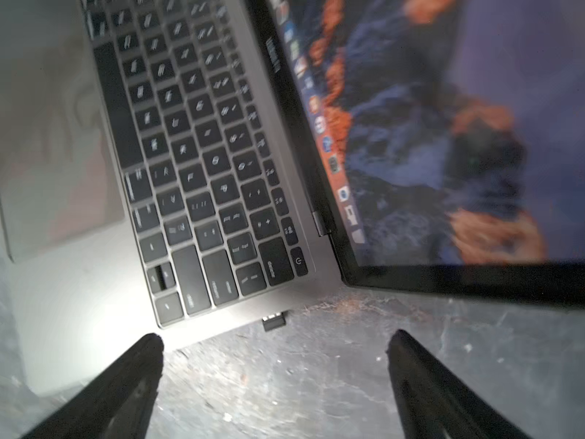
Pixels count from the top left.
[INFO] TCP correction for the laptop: left 3 cm / up 4 cm
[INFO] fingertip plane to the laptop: 11 cm
